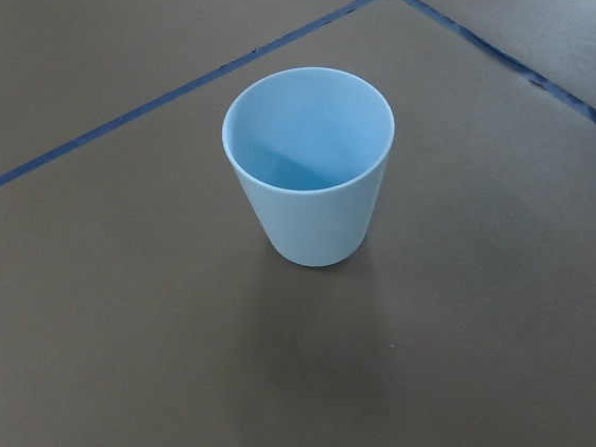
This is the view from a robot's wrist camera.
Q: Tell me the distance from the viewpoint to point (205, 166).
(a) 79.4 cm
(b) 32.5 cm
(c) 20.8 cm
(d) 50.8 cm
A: b
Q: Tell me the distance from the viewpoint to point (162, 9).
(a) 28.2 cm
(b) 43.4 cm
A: b
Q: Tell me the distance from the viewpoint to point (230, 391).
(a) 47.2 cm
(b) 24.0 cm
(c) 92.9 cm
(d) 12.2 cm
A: b
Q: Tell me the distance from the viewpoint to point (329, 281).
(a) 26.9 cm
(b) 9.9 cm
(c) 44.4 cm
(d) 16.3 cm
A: a
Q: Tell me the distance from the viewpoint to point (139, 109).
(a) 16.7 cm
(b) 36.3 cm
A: b
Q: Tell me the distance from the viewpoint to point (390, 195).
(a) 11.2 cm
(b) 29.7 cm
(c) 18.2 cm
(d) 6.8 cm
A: b
